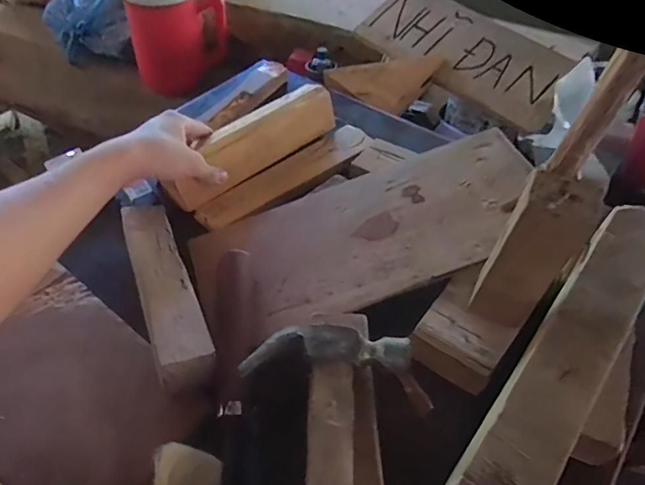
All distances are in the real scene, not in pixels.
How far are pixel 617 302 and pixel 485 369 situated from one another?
107 millimetres

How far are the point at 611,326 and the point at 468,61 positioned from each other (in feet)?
1.698

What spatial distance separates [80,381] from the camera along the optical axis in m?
0.348

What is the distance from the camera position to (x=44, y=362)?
1.170 feet

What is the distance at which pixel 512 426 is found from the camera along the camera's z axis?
0.287 metres

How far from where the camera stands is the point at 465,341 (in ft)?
1.230

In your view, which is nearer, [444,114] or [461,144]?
[461,144]

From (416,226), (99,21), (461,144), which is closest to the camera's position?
(416,226)

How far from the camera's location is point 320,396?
30.4 centimetres

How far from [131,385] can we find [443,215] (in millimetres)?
317

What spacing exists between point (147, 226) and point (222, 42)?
0.698 metres

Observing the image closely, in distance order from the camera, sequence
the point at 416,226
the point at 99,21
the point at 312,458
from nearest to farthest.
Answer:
the point at 312,458 → the point at 416,226 → the point at 99,21

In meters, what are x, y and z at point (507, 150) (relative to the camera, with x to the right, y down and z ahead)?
(0.186, -0.092, 0.484)

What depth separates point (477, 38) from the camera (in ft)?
2.464

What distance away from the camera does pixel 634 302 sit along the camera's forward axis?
35.2cm

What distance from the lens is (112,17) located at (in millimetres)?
1012

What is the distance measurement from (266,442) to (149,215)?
0.801 feet

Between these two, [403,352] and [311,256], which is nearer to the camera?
[403,352]

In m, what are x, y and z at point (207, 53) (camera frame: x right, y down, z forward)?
(-0.251, -0.406, 0.995)

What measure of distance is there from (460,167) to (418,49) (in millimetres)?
364

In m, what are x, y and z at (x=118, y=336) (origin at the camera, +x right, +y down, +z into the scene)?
(-0.173, 0.079, 0.369)

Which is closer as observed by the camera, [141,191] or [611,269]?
[611,269]

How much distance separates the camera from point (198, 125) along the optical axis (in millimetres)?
494
